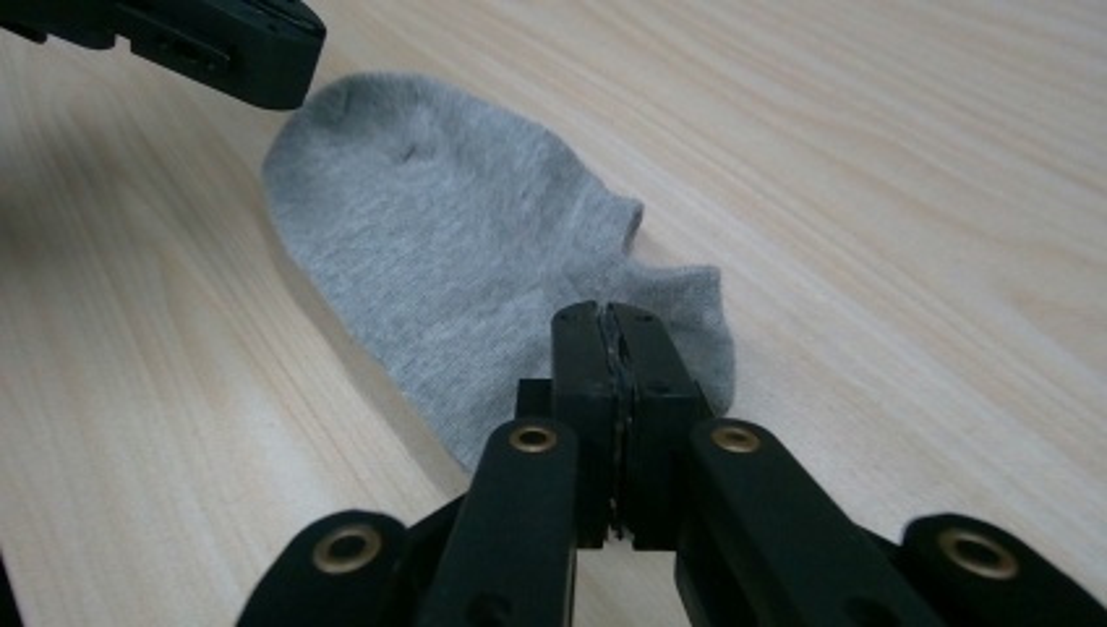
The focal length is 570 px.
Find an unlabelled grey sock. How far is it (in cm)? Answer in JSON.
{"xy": [455, 231], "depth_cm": 15.4}
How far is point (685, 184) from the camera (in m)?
0.18
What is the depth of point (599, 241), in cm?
14.1
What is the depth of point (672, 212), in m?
0.18
